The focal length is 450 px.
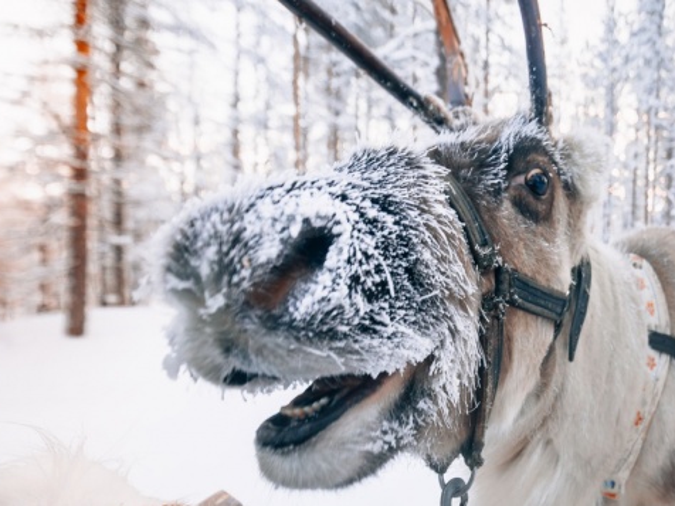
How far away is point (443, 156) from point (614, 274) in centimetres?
111

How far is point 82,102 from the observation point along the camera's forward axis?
9.86 m

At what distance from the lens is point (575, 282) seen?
1.50 meters

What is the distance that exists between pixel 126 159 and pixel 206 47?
364cm

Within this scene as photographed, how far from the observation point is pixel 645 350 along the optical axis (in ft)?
5.77

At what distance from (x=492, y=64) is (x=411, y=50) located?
263 cm

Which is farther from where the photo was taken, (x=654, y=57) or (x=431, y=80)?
(x=431, y=80)

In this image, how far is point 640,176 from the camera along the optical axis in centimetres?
964

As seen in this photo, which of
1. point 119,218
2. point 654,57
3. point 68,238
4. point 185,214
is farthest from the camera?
point 119,218

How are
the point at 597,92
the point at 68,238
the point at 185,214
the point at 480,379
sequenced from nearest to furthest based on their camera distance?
the point at 185,214 < the point at 480,379 < the point at 597,92 < the point at 68,238

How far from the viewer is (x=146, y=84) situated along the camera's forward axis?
1184 centimetres

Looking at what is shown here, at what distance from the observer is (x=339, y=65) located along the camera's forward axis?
14.3m

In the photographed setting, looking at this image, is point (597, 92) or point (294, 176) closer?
point (294, 176)

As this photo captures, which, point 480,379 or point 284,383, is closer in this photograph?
point 284,383

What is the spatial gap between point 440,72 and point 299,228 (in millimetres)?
7650

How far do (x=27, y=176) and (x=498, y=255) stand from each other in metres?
11.8

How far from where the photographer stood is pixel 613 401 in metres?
1.66

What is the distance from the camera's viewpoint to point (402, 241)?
3.16ft

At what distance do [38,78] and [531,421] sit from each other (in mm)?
11109

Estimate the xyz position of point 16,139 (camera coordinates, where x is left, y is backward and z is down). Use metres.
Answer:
(6.46, -10.19, -2.32)

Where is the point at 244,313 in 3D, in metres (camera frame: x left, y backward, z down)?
(0.16, -0.83, 0.11)

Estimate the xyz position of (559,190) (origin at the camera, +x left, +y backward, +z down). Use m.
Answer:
(-0.77, -1.48, -0.22)

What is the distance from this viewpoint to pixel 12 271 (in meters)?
12.6
